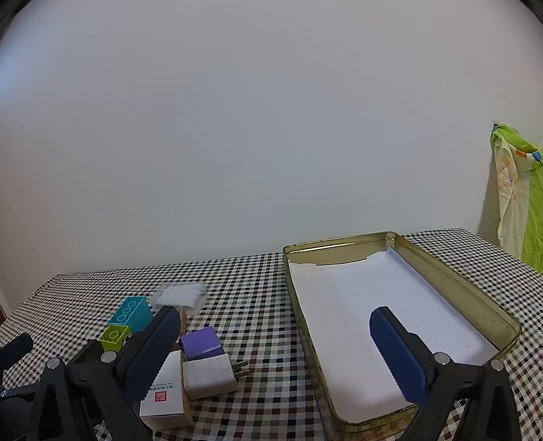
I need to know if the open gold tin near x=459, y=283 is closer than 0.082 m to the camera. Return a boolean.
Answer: false
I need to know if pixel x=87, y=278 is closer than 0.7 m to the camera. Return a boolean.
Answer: true
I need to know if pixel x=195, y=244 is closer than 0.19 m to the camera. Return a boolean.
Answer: false
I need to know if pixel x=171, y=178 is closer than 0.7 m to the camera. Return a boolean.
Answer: true
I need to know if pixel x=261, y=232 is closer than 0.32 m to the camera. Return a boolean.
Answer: false
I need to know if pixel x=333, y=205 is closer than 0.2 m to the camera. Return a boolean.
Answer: false
